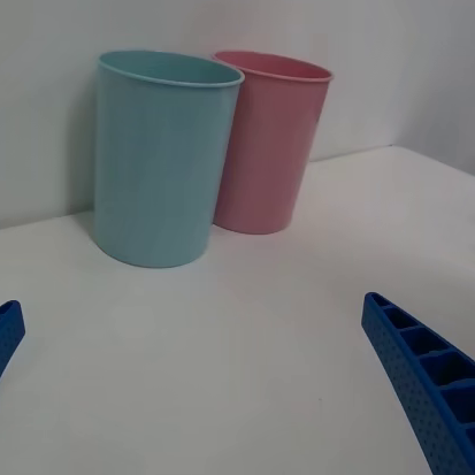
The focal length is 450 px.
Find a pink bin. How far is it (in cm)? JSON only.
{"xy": [268, 142], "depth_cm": 56.6}
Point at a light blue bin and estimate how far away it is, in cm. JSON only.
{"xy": [161, 154], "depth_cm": 46.3}
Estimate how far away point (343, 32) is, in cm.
79.1
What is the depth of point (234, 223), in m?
0.625
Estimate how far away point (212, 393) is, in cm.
36.8
